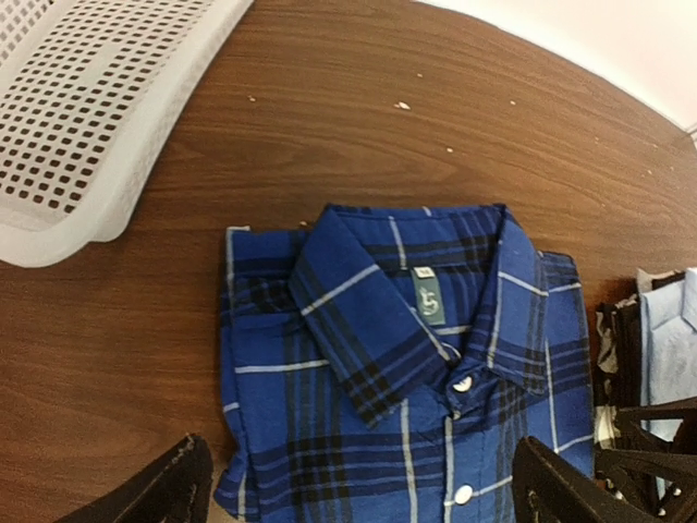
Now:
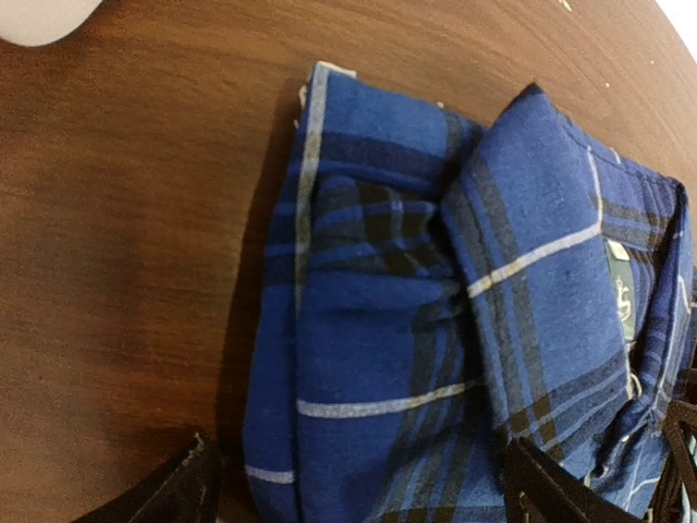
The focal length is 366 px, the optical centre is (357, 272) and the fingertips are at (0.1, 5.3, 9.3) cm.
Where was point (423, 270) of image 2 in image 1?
[278, 309]
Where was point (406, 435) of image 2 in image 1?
[290, 384]
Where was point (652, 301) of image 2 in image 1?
[481, 294]
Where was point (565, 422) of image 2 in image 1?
[393, 377]
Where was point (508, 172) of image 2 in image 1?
[313, 255]
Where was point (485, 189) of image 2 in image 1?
[302, 266]
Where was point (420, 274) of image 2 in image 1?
[277, 311]
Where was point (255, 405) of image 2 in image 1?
[224, 379]
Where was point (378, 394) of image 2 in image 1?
[266, 362]
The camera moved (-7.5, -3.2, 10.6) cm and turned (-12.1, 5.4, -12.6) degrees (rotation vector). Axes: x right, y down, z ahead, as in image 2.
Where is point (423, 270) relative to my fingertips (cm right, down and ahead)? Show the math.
Match in image 1: (278, 309)
Lens distortion: small
Without the rotation = (278, 309) rotated by (12.1, -5.4, 12.6) degrees = (243, 209)
Parallax in x = 243 - 423 = -180 px
Pixels from centre = 243 - 357 = -114 px
Depth = (focal length * move right - pixels from centre * move ahead) / parallax = (366 * (-7.5) - (-114) * 10.6) / (-180) = (-2745 - (-1208.4)) / (-180) = -1536.6 / (-180) = 8.5 cm
Right of the camera = (x - centre x) * depth / focal length = (423 - 357) * 8.5 / 366 = 1.5 cm
Down from the camera = (y - centre y) * depth / focal length = (270 - 272) * 8.5 / 366 = 0.0 cm
Offset = (right, down, depth) - fingertips = (1.5, 0.0, 8.5) - (0.1, 5.3, 9.3) = (1.4, -5.3, -0.8) cm
Is that point where the fingertips would close? no
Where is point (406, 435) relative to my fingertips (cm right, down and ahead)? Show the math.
Match in image 1: (290, 384)
Lens distortion: too large to triangulate
Estimated depth ~ 8.3 cm
Right of the camera ~ 1.2 cm
Down from the camera ~ 4.0 cm
Offset = (right, down, depth) - fingertips = (1.2, 4.0, 8.3) - (0.1, 5.3, 9.3) = (1.1, -1.3, -1.0) cm
Is that point where the fingertips would close? maybe
